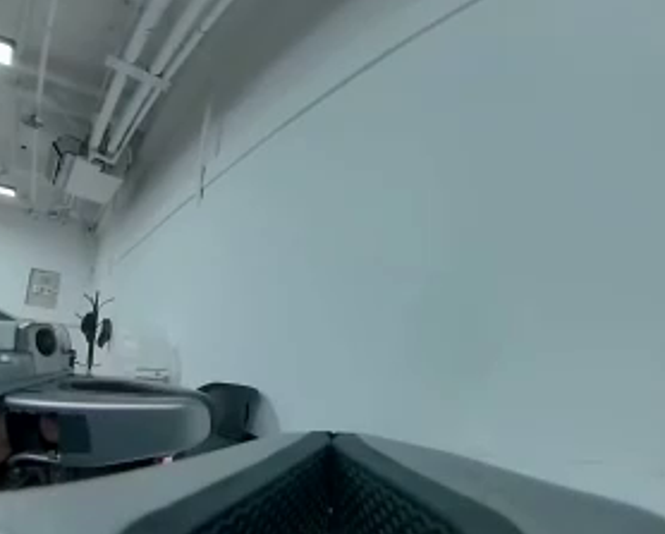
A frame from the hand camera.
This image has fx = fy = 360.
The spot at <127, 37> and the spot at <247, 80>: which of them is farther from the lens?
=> The spot at <127, 37>.
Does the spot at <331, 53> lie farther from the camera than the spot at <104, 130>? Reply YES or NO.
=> NO
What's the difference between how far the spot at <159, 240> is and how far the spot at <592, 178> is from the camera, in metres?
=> About 1.83 m further away.
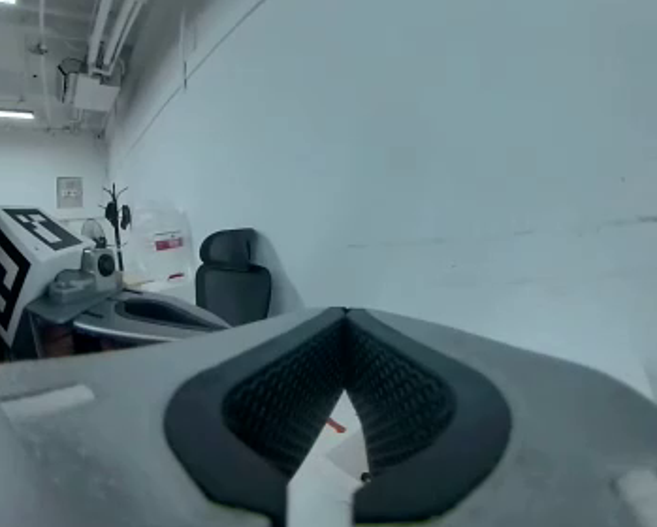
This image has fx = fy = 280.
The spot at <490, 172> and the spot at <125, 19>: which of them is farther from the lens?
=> The spot at <125, 19>.
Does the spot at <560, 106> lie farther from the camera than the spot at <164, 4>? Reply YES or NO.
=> NO
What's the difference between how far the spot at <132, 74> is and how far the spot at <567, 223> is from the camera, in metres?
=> About 2.03 m further away.
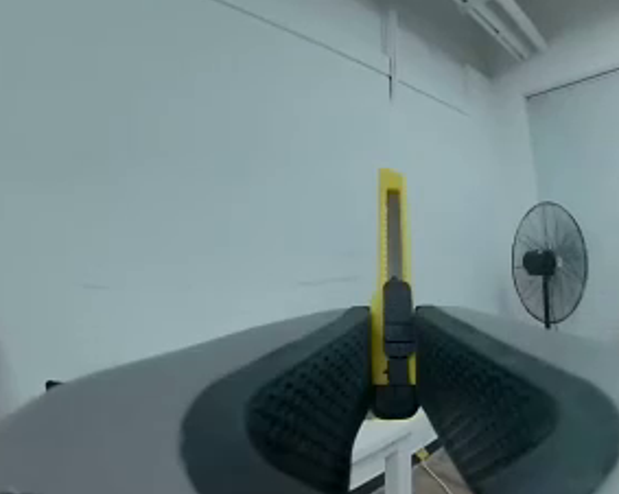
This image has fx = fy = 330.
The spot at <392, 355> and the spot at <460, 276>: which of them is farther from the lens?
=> The spot at <460, 276>.
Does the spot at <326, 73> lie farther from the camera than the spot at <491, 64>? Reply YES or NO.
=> NO
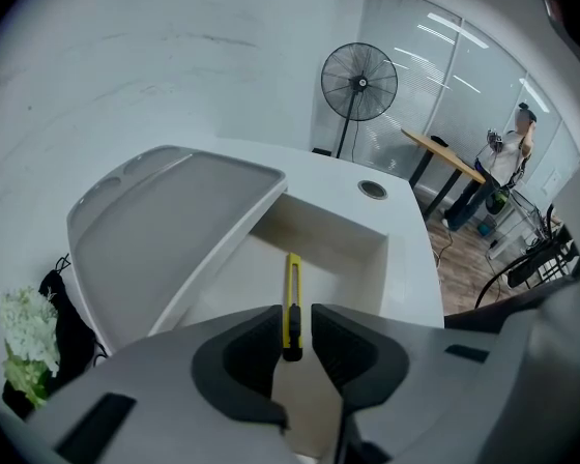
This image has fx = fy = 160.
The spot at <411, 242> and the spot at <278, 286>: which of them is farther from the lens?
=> The spot at <411, 242>.
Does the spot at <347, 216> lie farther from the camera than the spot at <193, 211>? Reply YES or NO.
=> YES
